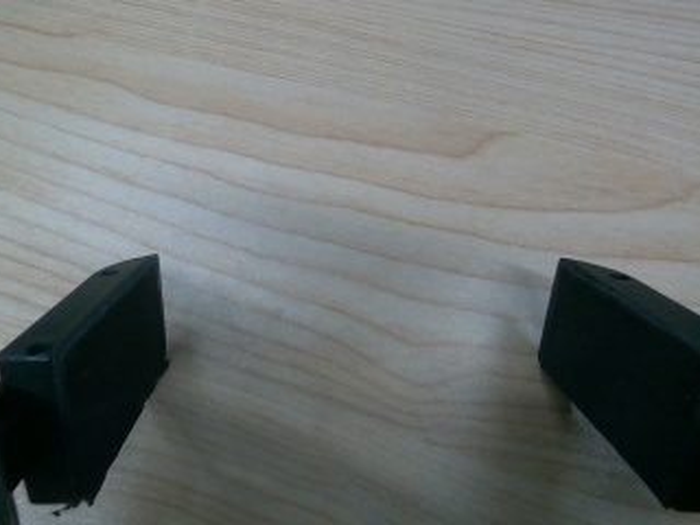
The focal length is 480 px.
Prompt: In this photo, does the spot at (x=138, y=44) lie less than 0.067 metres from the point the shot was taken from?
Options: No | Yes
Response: No

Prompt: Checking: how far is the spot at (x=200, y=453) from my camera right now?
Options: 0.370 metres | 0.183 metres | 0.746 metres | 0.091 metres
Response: 0.091 metres

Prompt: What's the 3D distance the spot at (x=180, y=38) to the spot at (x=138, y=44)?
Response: 0.013 metres

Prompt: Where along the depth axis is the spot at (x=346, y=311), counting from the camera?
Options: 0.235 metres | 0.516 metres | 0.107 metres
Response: 0.107 metres

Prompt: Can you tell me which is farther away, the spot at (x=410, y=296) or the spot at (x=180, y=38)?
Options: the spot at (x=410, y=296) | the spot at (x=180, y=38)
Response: the spot at (x=180, y=38)

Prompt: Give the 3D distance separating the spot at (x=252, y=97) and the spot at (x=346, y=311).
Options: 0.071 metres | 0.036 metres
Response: 0.071 metres

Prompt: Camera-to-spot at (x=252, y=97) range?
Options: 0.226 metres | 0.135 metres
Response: 0.135 metres

